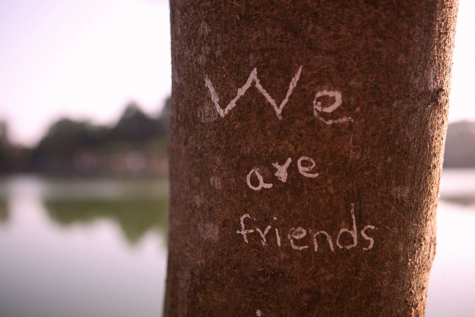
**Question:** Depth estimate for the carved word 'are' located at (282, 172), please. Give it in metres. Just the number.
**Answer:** 0.387

